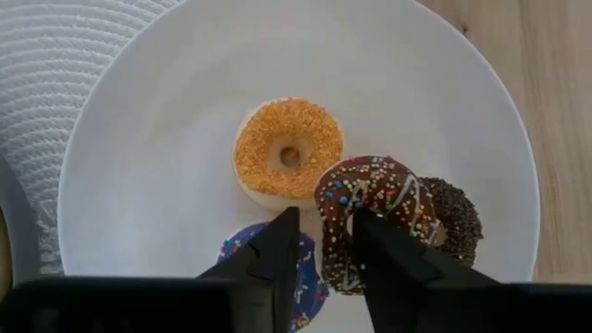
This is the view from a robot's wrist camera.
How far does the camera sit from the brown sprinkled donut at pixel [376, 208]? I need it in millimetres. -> 101 mm
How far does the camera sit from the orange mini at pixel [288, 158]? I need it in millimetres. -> 125 mm
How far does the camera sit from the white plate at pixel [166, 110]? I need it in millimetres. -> 137 mm
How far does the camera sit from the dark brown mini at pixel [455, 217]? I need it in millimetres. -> 118 mm
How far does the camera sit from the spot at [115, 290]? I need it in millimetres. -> 34 mm
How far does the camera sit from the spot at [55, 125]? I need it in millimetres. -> 141 mm
